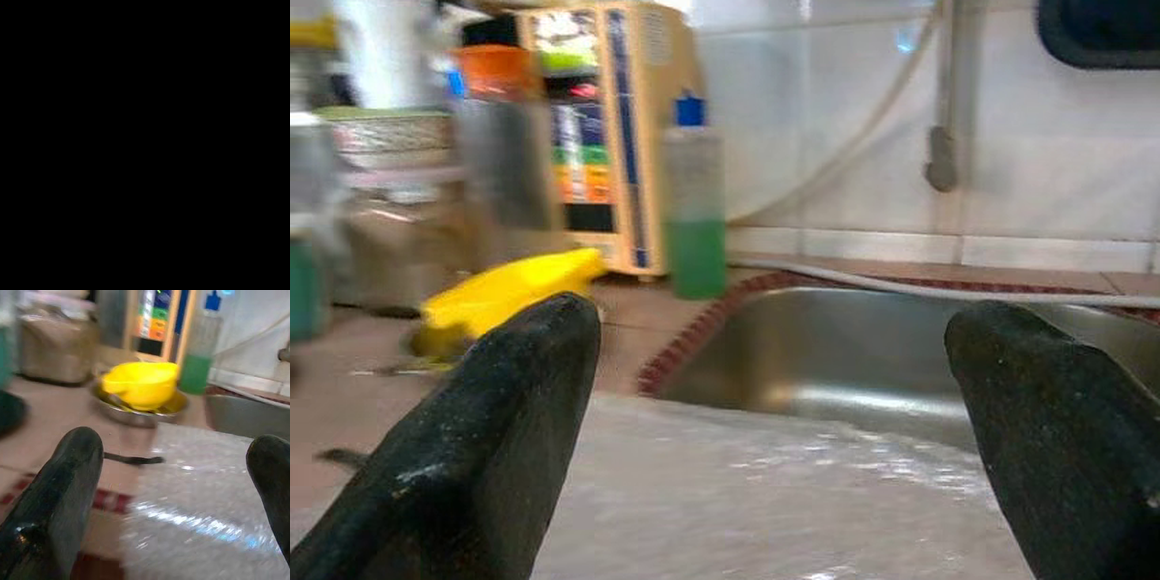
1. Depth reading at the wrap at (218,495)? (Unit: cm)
About 22.2 cm.
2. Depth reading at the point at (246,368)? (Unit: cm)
About 66.1 cm.
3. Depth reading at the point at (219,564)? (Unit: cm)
About 19.2 cm.
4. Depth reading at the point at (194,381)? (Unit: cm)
About 52.1 cm.
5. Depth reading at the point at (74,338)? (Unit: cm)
About 40.6 cm.
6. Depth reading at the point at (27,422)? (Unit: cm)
About 31.8 cm.
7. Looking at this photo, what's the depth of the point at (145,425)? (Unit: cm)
Estimated at 33.1 cm.
